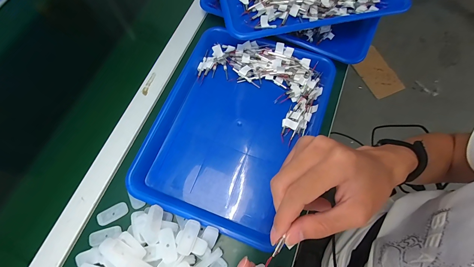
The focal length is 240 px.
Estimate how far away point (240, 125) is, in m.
0.376
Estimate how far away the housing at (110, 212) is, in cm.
35.9
